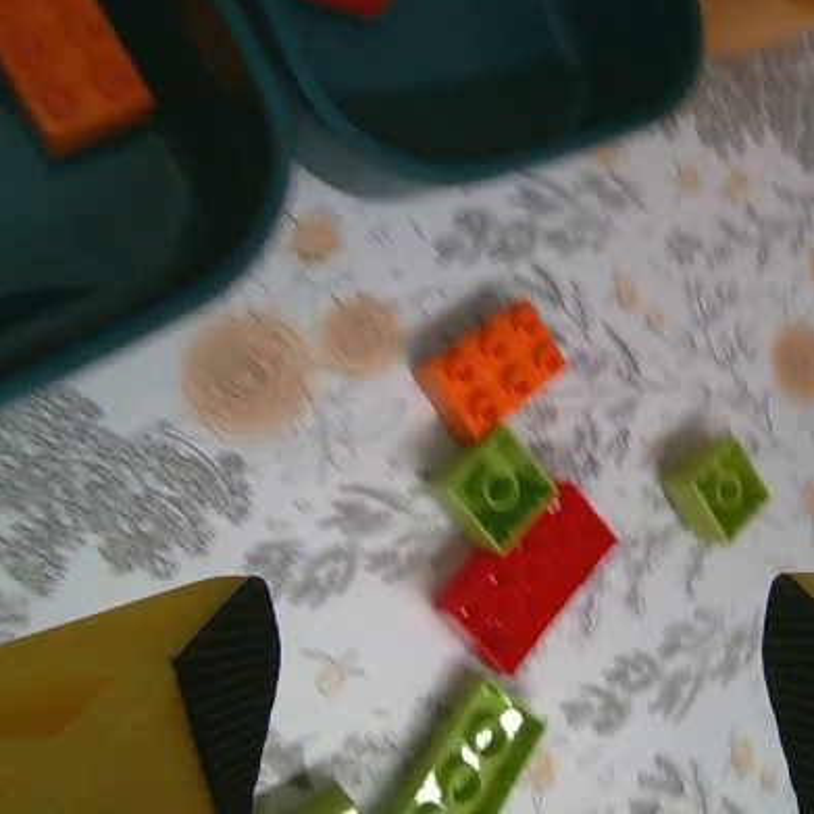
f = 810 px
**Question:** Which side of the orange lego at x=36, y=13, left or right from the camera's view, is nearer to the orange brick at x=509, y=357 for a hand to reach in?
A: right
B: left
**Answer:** A

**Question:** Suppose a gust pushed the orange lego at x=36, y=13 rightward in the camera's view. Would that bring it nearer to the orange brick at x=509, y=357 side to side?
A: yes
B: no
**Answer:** A

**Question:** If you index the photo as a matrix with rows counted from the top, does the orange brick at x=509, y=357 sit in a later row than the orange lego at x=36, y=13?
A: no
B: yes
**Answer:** B

